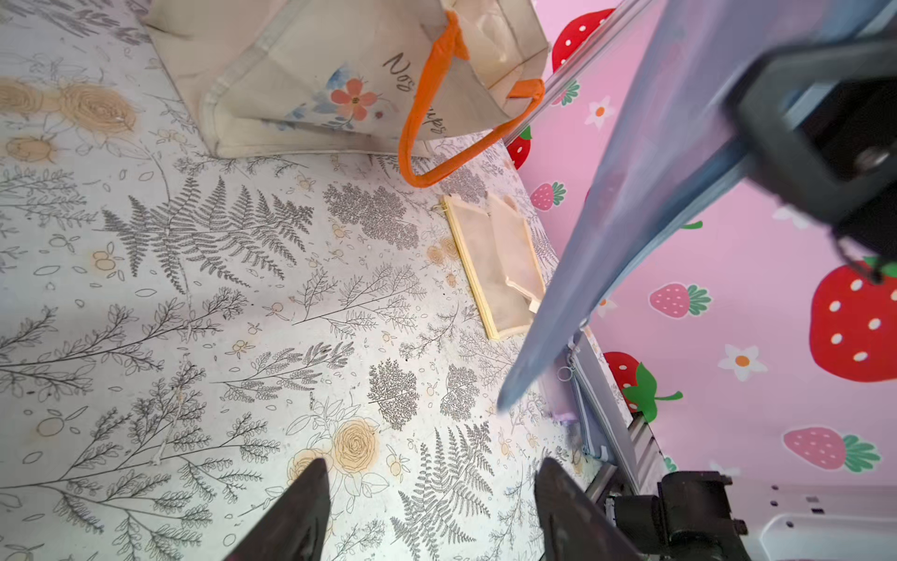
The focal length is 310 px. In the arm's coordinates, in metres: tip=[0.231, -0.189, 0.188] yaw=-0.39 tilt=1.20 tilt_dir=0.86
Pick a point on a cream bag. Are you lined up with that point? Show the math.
Cream bag: pixel (316, 73)
Where the gripper would land if lowered straight down: (271, 503)
Error right in the image ≈ -0.074 m, after correcting for the viewing angle (in raw pixels, the point is right of the landing spot)
Error up in the image ≈ 0.272 m
Image right, in the arm's axes = (cos(yaw), sin(yaw)) = (cos(-0.39), sin(-0.39)) = (0.925, -0.380)
Image up, in the arm's axes = (-sin(yaw), cos(yaw)) = (0.380, 0.925)
Move = error right × image right + error up × image up = -0.074 × (0.925, -0.380) + 0.272 × (0.380, 0.925) = (0.035, 0.280) m
Goal = tip + move = (0.231, -0.189) + (0.035, 0.280) = (0.266, 0.091) m
Length of the move = √(0.035² + 0.280²) = 0.282 m
Lined up (within 0.02 m)? 0.282 ≥ 0.02, so no
